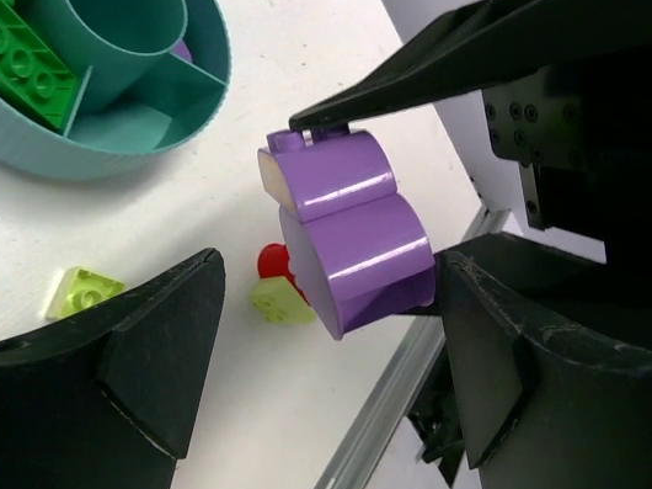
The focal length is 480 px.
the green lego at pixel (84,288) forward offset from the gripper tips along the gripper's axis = 6.4 centimetres.
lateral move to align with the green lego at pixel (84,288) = 15.6 centimetres left.
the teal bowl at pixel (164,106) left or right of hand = Left.
